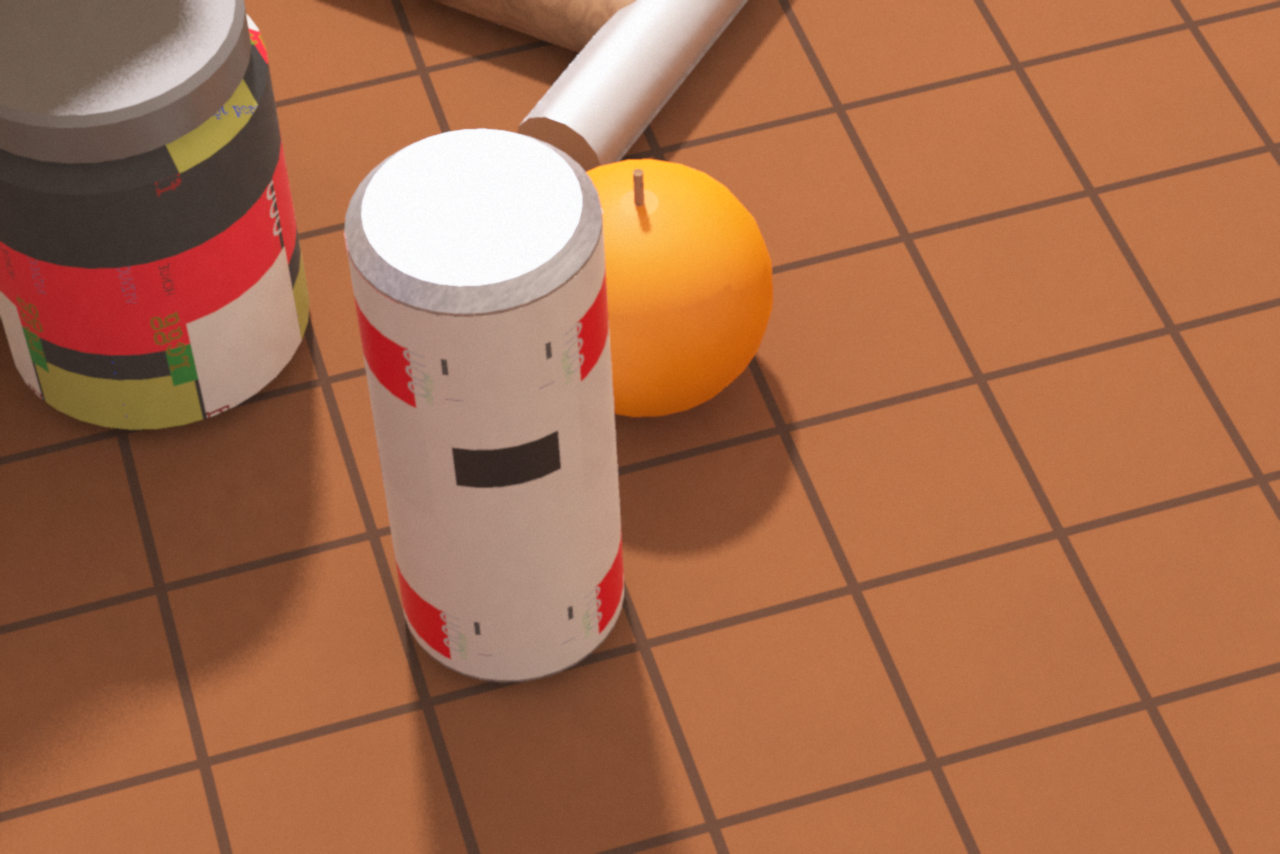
> Judging by depth only, is the spot at pixel (787, 735) nearer to the viewer than the spot at pixel (484, 125)? True or false?
true
> Judging by depth only, is the spot at pixel (867, 147) nearer to the viewer than the can at (492, 398)? True or false?
false
> Judging by depth only, is the spot at pixel (1231, 206) nearer to the viewer than the spot at pixel (470, 620)? True or false?
false
> Along the viewing direction, how far away is the spot at pixel (847, 637)? Reply in plain English.
67.7 centimeters or so.
> Give me the range from the camera to the spot at pixel (237, 116). Reply in plain English.
Somewhere near 66.8 centimeters.
> How far do you reckon the spot at pixel (847, 637) is from the spot at pixel (237, 116)? Reply in plain English.
It's about 18.8 centimeters.
